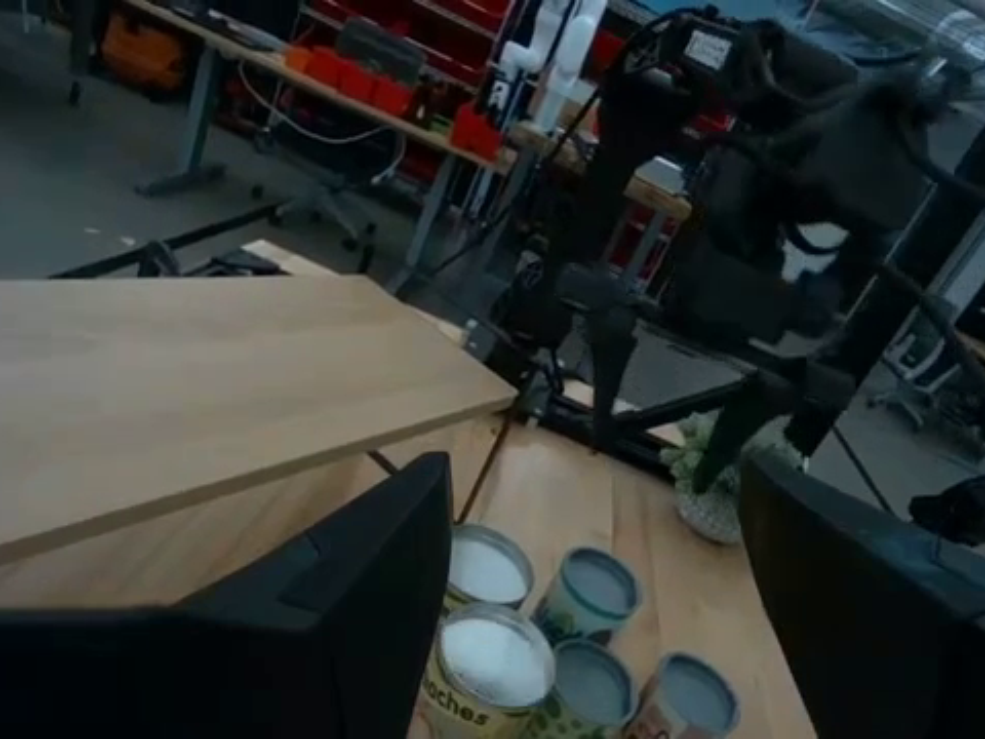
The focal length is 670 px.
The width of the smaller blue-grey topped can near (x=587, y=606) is 5.6 cm.
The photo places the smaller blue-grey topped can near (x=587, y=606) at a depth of 45.4 cm.
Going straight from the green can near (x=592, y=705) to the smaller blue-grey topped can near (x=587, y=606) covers 6.2 cm.
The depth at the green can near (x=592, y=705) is 41.7 cm.
